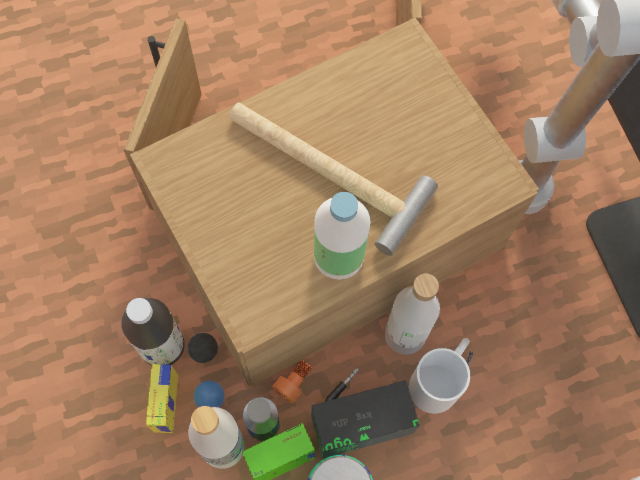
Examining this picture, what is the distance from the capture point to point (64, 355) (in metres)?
1.214

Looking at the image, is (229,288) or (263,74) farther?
(263,74)

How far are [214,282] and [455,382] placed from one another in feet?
1.280

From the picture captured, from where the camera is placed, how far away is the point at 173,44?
3.831 ft

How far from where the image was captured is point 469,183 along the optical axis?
1.099 m

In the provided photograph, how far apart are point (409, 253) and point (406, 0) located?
1.402 ft

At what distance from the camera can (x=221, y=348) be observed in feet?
4.008

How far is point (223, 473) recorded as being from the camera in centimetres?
115.9

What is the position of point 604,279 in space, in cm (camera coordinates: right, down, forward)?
(42.6, 5.9, 126.8)

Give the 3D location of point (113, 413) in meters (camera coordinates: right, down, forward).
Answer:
(-0.289, 0.243, 1.186)

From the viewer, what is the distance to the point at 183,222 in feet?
3.520

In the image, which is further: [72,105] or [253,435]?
[72,105]

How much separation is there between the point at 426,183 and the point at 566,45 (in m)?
0.513

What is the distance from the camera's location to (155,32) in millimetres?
1413

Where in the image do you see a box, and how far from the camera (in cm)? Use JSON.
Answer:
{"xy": [279, 453], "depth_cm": 107.5}

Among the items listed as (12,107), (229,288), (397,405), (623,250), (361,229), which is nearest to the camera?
(361,229)

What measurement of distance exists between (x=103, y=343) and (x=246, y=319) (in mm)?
300

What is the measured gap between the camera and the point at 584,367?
122.0cm
